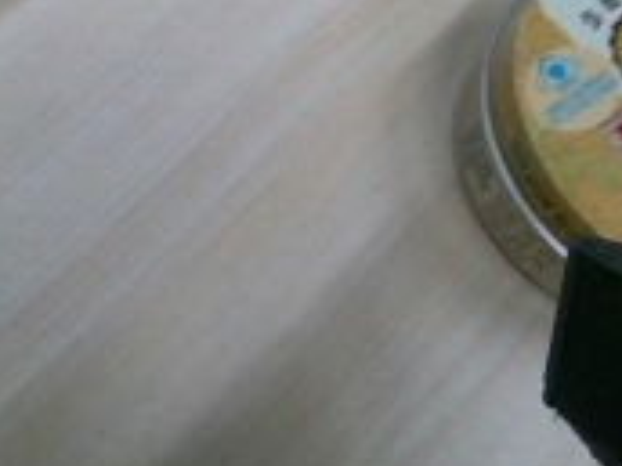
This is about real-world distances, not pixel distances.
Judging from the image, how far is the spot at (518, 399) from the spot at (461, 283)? 22 mm
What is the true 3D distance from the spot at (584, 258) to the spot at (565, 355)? 12 mm
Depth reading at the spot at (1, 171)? 133 mm
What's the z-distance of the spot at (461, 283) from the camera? 149 mm
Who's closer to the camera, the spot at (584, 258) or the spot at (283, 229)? The spot at (584, 258)
